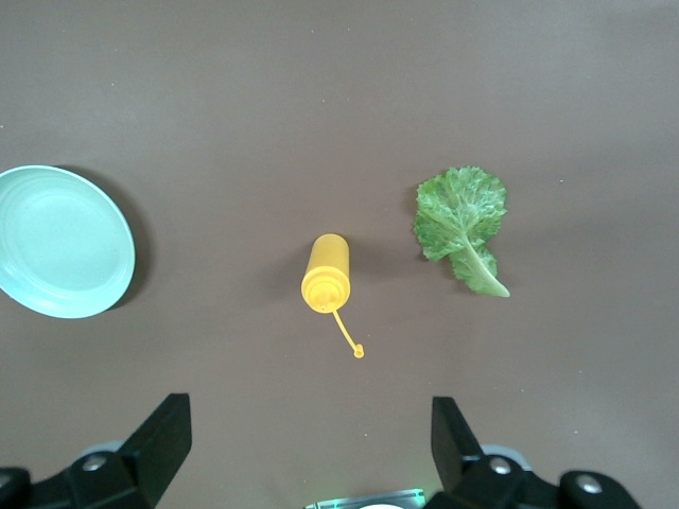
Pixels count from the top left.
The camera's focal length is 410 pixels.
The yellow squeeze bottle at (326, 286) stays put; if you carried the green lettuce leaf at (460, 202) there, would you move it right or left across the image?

Left

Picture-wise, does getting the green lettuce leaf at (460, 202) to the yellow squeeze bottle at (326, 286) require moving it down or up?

Down

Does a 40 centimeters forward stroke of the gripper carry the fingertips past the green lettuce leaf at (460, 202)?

Yes

